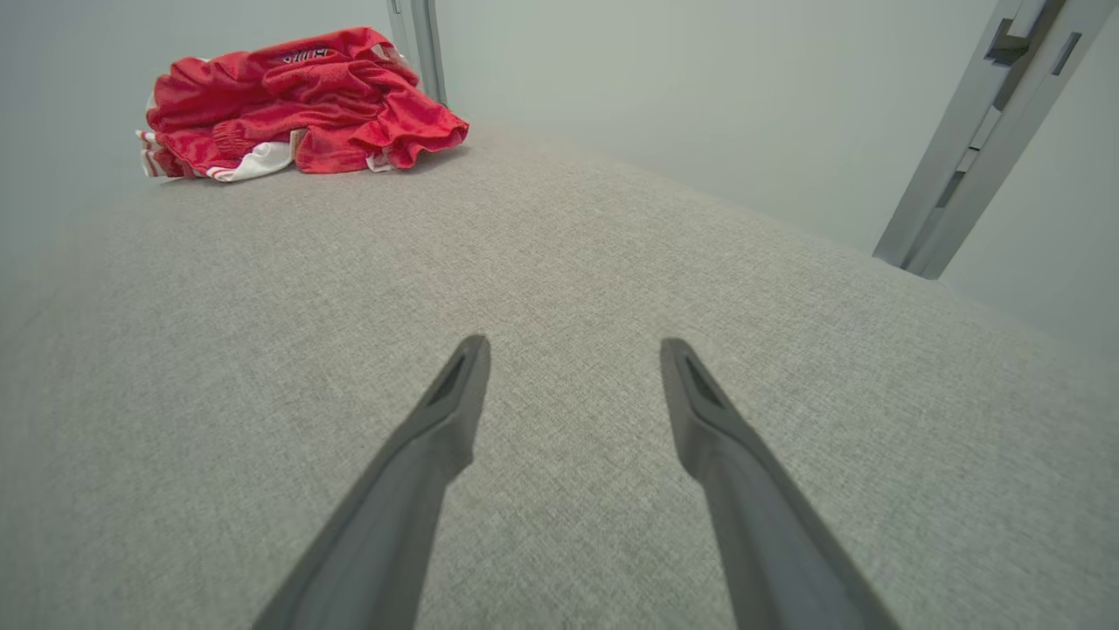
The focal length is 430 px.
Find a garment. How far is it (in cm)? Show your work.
Location: (296, 96)
Edge pixels: (296, 40), (305, 173)
Apparent size = sqrt((305 - 296)**2 + (173 - 40)**2) = 133 px
Real size ~ 10.9 cm
Depth = focal length * real size / apparent size = 430 * 10.9 / 133 = 35.2 cm
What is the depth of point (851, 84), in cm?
48.0
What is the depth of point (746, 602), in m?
0.063
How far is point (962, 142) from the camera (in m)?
0.435
